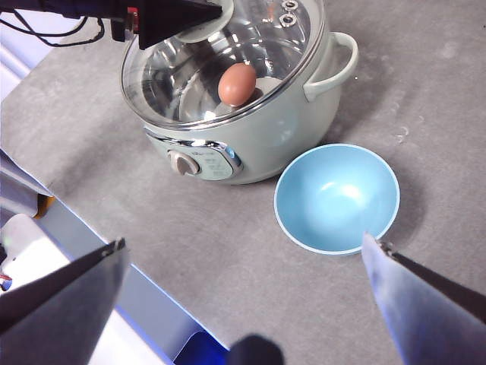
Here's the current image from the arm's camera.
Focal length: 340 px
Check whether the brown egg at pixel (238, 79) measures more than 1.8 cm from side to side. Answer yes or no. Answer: yes
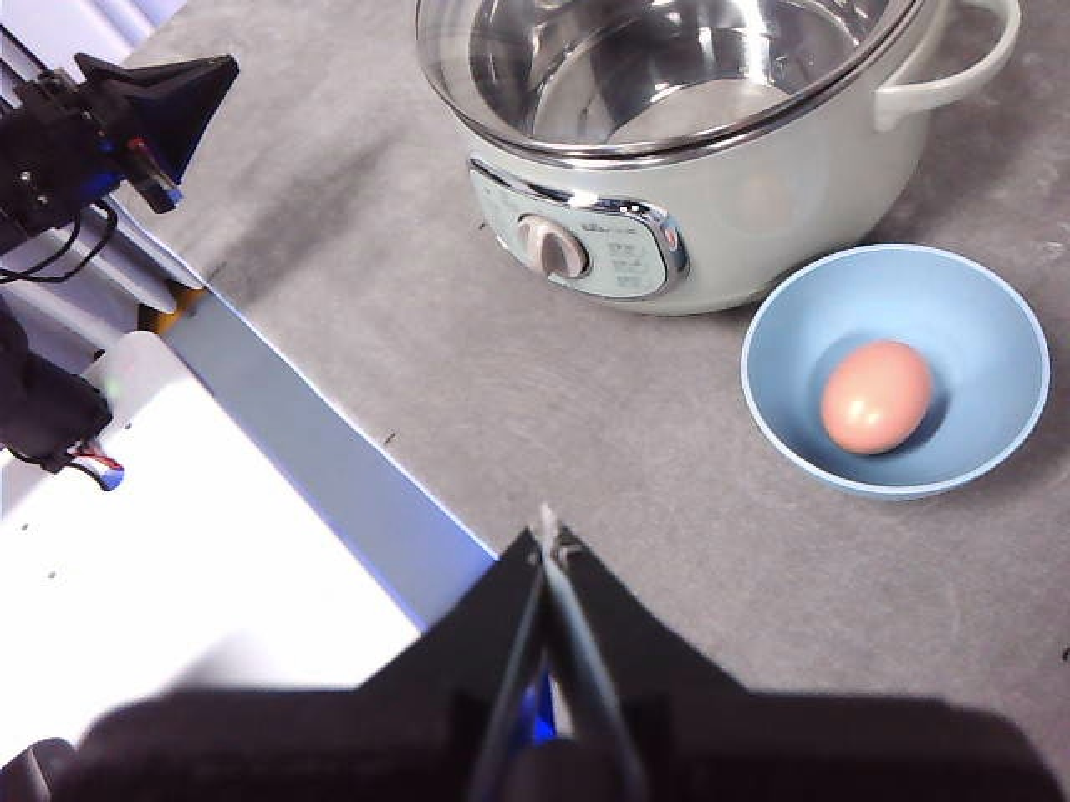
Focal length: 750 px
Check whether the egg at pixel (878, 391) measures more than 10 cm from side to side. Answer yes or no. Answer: no
